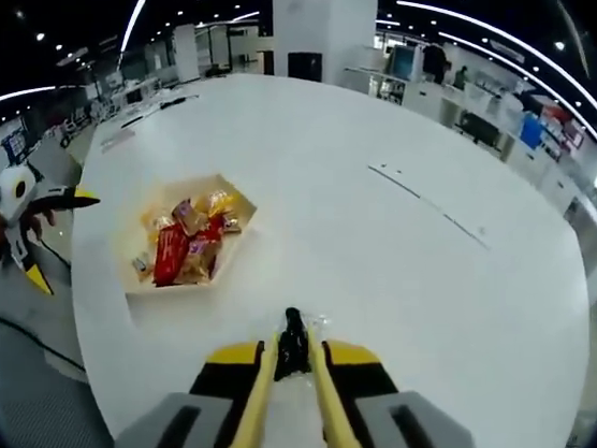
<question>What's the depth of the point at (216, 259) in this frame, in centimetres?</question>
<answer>I'd say 25.9 cm.</answer>
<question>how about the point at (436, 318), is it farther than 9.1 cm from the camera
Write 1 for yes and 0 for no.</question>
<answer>1</answer>
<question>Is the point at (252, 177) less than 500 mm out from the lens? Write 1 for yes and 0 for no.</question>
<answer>1</answer>
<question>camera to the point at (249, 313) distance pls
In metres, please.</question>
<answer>Roughly 0.222 m.</answer>
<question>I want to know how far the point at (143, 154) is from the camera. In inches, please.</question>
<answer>I'd estimate 20.0 in.</answer>
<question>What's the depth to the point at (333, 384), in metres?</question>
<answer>The point at (333, 384) sits about 0.064 m away.</answer>
